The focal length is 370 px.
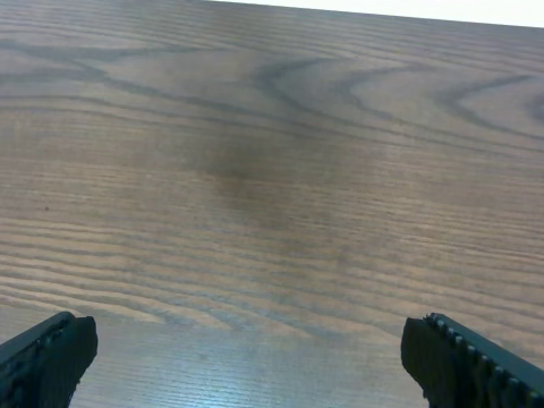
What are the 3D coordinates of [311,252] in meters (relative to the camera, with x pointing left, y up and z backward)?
(-0.036, -0.045, -0.347)

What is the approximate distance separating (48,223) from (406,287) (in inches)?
13.50

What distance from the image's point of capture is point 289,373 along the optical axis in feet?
1.045

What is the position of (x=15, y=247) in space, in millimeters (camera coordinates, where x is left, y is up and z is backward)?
(244, -41, -334)

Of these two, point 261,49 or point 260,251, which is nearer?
point 260,251

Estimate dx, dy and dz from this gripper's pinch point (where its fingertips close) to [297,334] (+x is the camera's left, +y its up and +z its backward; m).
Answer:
(-0.028, -0.082, -0.232)

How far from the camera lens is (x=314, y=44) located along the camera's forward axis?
408 mm

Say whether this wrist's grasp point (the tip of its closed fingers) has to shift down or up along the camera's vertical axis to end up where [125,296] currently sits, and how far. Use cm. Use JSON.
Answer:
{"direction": "down", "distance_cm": 5.0}

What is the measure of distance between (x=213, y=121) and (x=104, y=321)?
218mm

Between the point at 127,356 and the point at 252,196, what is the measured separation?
18.2 centimetres

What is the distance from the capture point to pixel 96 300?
32.5 centimetres

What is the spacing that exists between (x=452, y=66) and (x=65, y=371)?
447 mm

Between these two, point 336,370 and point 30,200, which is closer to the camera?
point 336,370

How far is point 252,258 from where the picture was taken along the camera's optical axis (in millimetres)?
343

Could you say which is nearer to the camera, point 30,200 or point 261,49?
point 30,200

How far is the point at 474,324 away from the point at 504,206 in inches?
4.69

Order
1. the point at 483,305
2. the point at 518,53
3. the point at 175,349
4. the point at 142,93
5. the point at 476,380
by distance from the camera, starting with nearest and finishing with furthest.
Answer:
1. the point at 476,380
2. the point at 175,349
3. the point at 483,305
4. the point at 142,93
5. the point at 518,53

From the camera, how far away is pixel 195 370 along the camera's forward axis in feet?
1.033

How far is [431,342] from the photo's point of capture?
0.098m

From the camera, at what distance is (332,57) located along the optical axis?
1.326 ft

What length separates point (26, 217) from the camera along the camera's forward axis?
342mm

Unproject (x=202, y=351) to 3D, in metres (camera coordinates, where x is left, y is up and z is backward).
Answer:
(0.061, -0.130, -0.319)

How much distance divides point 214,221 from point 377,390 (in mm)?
207

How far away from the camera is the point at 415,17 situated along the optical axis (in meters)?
0.422

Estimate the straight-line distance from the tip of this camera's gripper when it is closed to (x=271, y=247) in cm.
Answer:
25.2

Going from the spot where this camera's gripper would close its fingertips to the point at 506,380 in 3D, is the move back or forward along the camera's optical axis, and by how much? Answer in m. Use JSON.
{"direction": "back", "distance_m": 0.025}

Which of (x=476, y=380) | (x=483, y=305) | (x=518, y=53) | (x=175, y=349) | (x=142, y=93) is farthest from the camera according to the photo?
(x=518, y=53)
